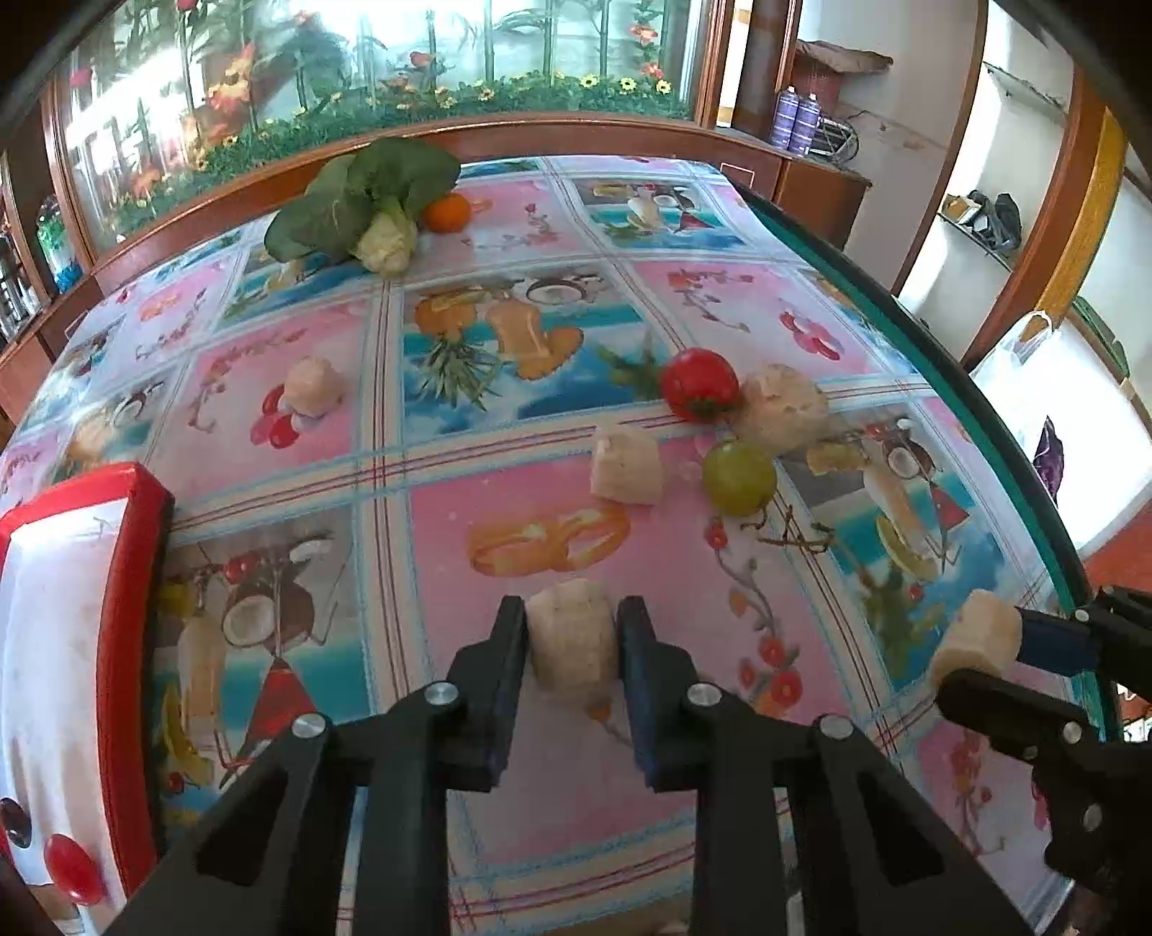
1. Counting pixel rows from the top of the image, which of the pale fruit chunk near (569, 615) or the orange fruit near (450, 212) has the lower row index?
The orange fruit
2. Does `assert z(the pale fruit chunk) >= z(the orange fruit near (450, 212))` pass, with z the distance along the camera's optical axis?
No
